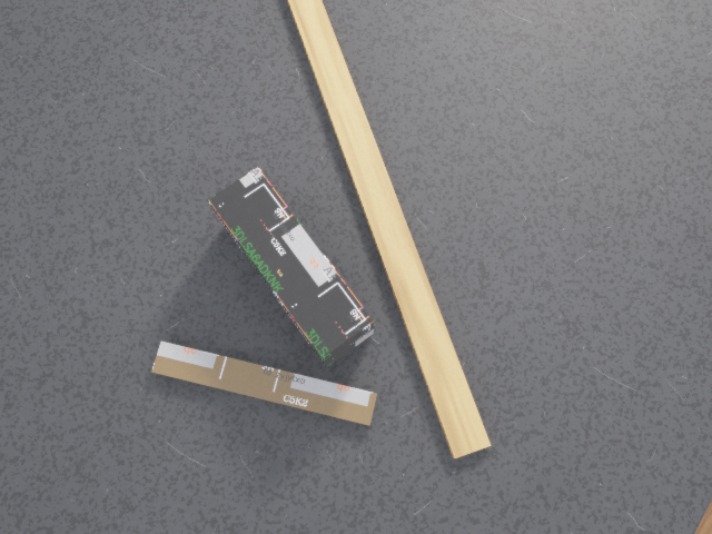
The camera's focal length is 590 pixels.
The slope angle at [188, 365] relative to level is 0°.
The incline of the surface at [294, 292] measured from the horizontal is 0°.
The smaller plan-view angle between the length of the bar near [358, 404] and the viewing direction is 76°.
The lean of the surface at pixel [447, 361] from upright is 90°.
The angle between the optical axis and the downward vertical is 15°.
